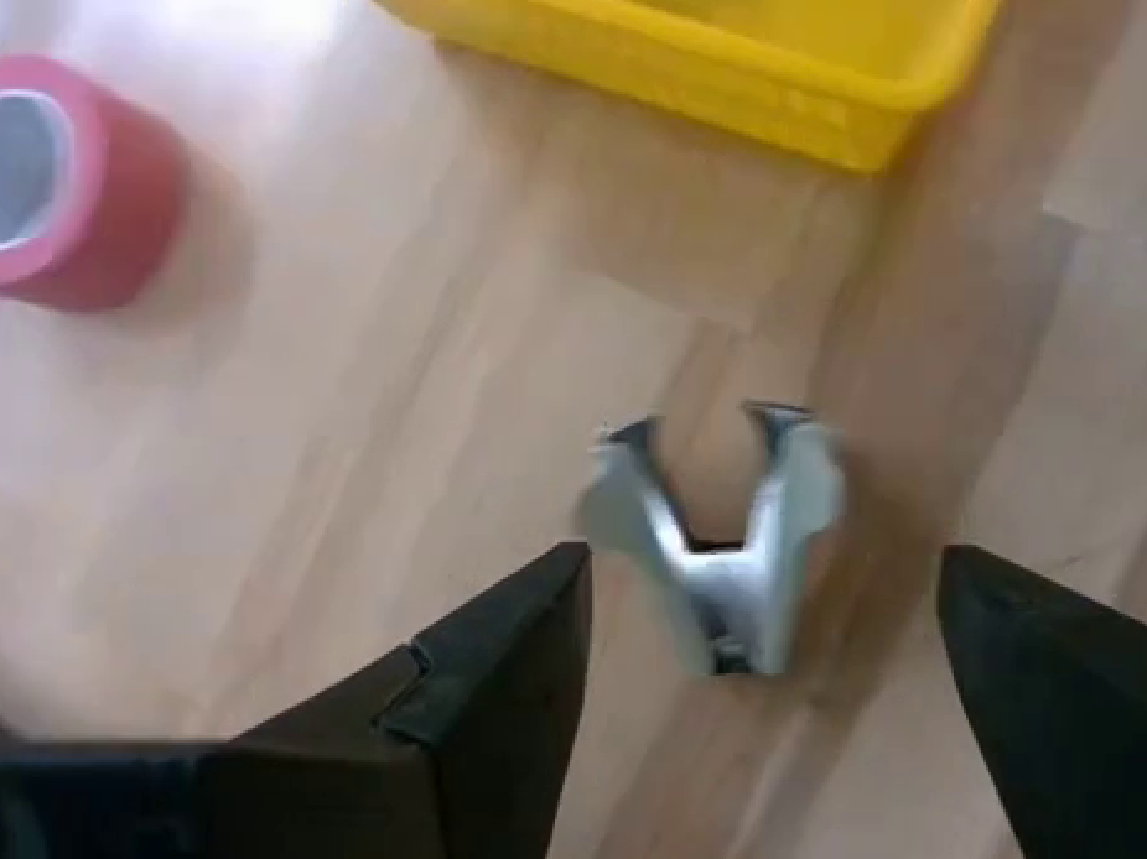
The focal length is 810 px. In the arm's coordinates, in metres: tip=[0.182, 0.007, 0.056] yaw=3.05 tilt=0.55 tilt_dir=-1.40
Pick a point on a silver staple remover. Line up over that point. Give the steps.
Silver staple remover: at (741, 585)
Where the gripper would land: (787, 594)
Error right in the picture ~ -0.009 m
Error up in the picture ~ 0.002 m
Picture right, in the arm's axes = (cos(yaw), sin(yaw)) = (cos(3.05), sin(3.05)) = (-0.996, 0.091)
Picture up, in the arm's axes = (-sin(yaw), cos(yaw)) = (-0.091, -0.996)
Move = error right * picture right + error up * picture up = -0.009 * (-0.996, 0.091) + 0.002 * (-0.091, -0.996) = (0.009, -0.003) m
Target = tip + move = (0.182, 0.007) + (0.009, -0.003) = (0.191, 0.004) m
Distance to move = sqrt(0.009**2 + (-0.003)**2) = 0.009 m
Lined up before the move (within 0.02 m)? 0.009 < 0.02, so yes
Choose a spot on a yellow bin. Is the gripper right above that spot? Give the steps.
Yellow bin: at (712, 60)
Where the gripper would land: (787, 594)
Error right in the picture ~ -0.008 m
Error up in the picture ~ 0.091 m
Picture right, in the arm's axes = (cos(yaw), sin(yaw)) = (cos(3.05), sin(3.05)) = (-0.996, 0.091)
Picture up, in the arm's axes = (-sin(yaw), cos(yaw)) = (-0.091, -0.996)
Move = error right * picture right + error up * picture up = -0.008 * (-0.996, 0.091) + 0.091 * (-0.091, -0.996) = (0.000, -0.091) m
Target = tip + move = (0.182, 0.007) + (0.000, -0.091) = (0.182, -0.084) m
Distance to move = sqrt(0.000**2 + (-0.091)**2) = 0.091 m
Lined up (within 0.02 m)? 0.091 >= 0.02, so no
